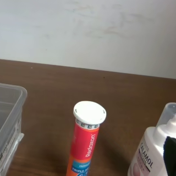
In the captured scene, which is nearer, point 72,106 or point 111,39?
point 72,106

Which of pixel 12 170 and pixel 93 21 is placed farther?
pixel 93 21

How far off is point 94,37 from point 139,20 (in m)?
0.143

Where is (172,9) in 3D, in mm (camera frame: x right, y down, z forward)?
(243, -230, 551)

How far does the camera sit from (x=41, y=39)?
0.574 metres

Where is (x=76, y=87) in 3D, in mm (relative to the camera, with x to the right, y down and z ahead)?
(-34, -1, 509)

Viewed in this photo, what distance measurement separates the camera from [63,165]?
0.930 ft

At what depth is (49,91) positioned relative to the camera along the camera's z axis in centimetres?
46.4

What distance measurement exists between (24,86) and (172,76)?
50.6 centimetres

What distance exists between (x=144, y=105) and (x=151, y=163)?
0.896ft

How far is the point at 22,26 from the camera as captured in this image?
21.65 inches

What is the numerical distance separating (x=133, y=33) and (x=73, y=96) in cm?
28.9

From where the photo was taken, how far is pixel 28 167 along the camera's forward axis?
10.47 inches

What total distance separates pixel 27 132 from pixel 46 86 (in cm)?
18.4

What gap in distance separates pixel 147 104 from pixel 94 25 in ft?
0.926

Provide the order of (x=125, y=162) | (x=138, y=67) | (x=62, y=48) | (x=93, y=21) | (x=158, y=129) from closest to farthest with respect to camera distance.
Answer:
(x=158, y=129), (x=125, y=162), (x=93, y=21), (x=62, y=48), (x=138, y=67)

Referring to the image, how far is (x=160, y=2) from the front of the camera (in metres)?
0.541

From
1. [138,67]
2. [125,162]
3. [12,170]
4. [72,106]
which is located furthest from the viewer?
[138,67]

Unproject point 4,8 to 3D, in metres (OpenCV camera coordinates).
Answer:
(-0.260, -0.248, 0.519)

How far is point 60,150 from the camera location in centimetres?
30.7

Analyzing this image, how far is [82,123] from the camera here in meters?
0.178

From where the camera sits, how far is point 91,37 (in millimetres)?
581

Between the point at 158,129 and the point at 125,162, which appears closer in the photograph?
the point at 158,129
